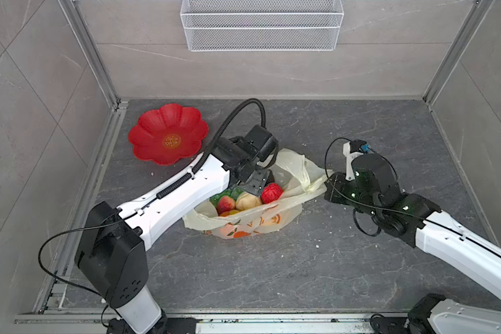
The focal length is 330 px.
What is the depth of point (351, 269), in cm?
85.1
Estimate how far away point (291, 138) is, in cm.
112.0
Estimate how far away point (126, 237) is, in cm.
43.3
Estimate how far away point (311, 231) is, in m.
0.914
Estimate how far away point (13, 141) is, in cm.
76.2
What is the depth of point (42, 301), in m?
0.847
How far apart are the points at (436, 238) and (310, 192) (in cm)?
29.9
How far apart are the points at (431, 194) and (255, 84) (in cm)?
66.9
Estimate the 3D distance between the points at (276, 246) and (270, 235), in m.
0.031
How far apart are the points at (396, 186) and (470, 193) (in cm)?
59.7
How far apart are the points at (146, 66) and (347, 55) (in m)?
0.694
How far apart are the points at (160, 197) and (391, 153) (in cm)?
83.2
